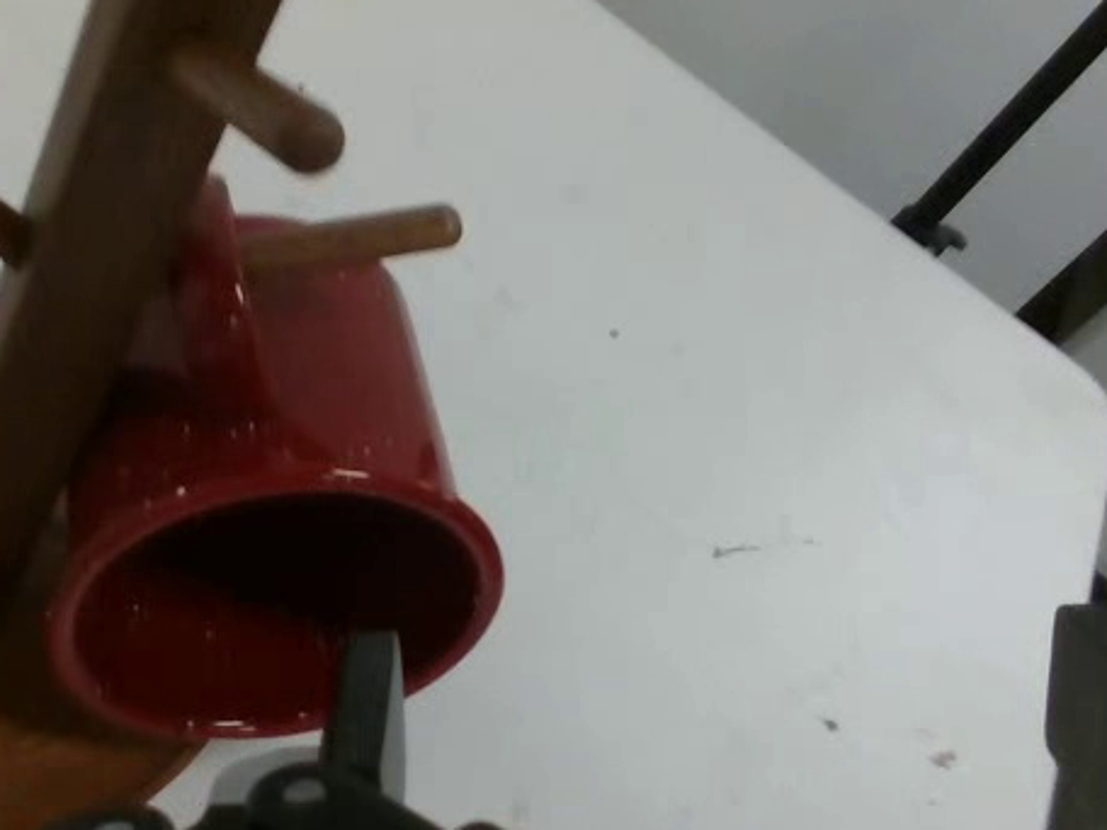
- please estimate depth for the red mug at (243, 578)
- approximately 364 mm
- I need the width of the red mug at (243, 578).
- approximately 95 mm
